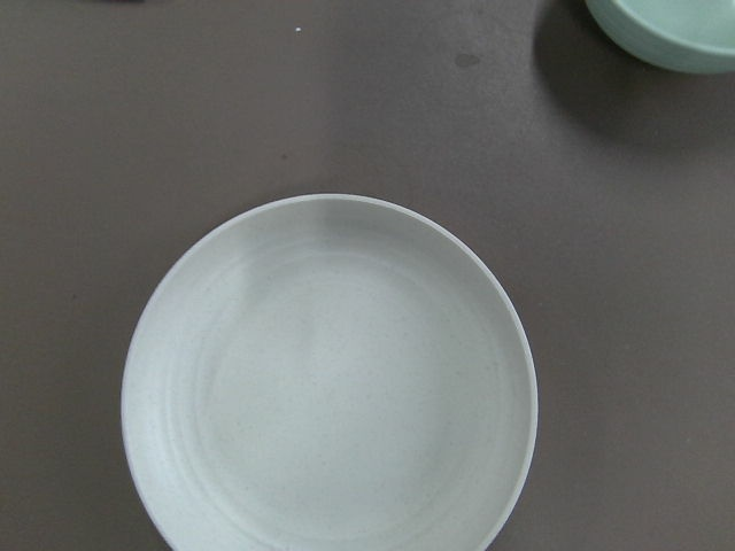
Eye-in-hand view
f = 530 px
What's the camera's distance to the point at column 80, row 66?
314 mm
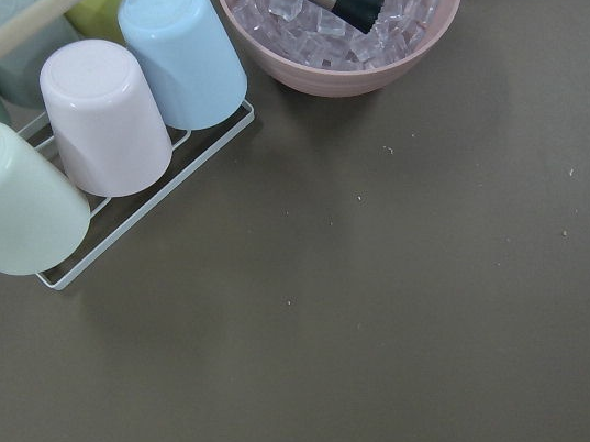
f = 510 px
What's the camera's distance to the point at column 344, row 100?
478 mm
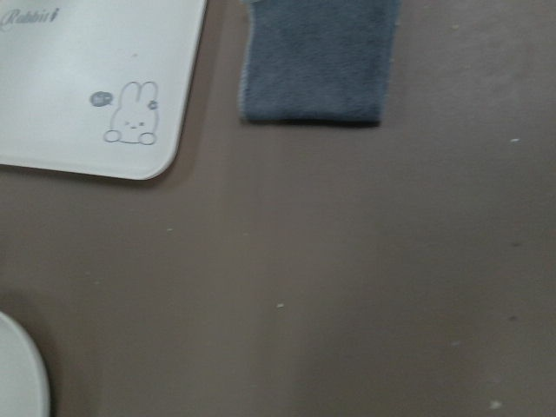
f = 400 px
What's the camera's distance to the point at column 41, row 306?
394 mm
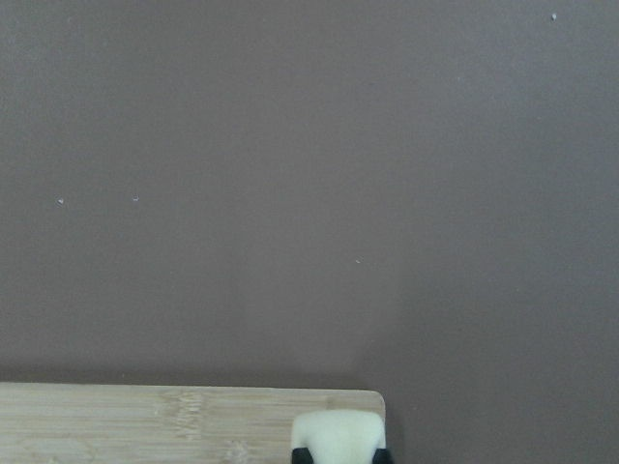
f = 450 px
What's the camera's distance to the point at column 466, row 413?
218 mm
